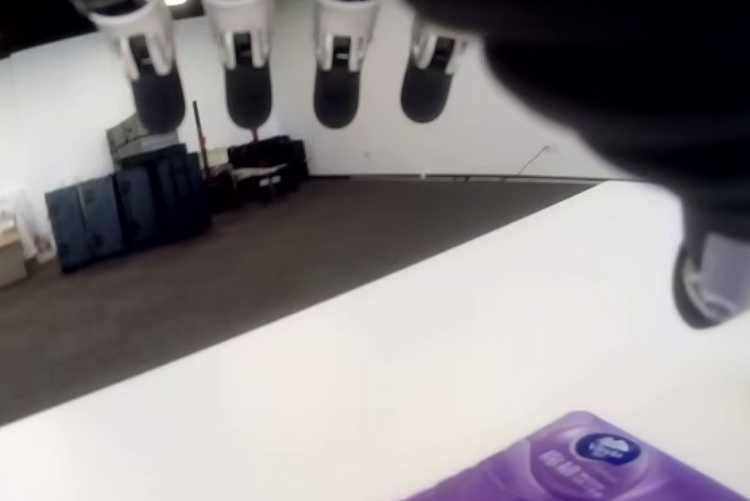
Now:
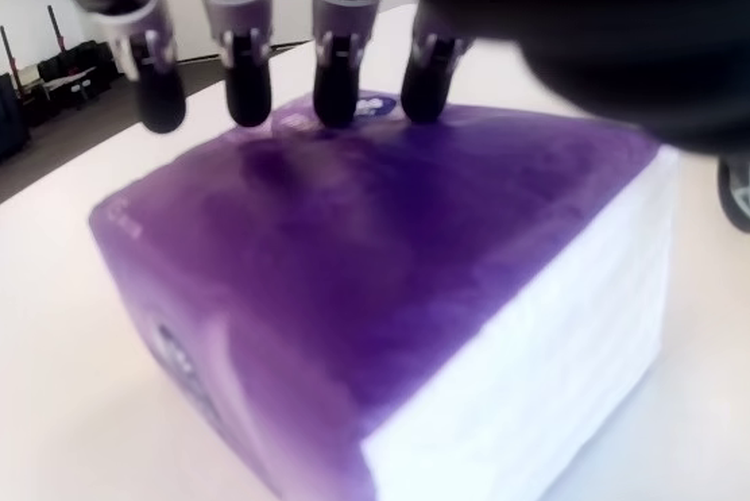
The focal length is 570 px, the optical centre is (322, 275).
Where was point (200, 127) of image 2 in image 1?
[411, 314]
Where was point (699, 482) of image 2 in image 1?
out of view
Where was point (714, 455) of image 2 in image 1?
out of view
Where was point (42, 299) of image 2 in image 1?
[246, 490]
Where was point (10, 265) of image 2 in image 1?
[209, 433]
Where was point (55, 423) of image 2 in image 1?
out of view
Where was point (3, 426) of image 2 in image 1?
out of view
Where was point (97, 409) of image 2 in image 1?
out of view
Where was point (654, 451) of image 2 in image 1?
out of view
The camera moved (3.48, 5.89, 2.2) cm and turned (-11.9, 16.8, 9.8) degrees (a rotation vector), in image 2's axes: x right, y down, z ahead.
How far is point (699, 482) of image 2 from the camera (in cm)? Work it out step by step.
In image 1: out of view, so can't triangulate
Depth by eye ~ 10.6 cm
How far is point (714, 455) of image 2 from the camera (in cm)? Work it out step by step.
In image 1: out of view, so can't triangulate
Depth by eye ~ 11.0 cm
